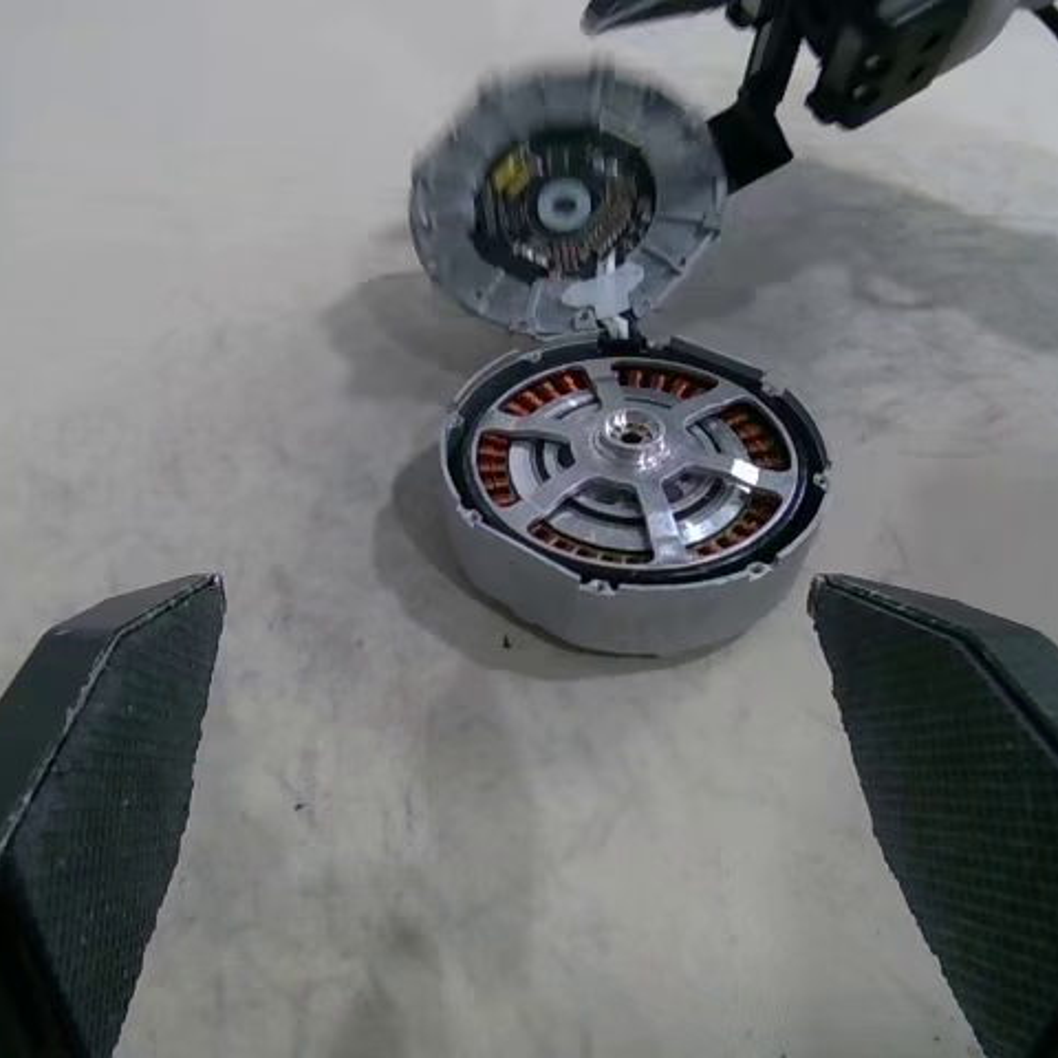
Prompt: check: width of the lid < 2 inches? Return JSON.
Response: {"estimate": false}

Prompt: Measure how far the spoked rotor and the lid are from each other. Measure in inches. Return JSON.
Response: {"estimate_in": 3.4}

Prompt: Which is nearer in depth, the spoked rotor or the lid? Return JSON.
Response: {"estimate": "spoked rotor"}

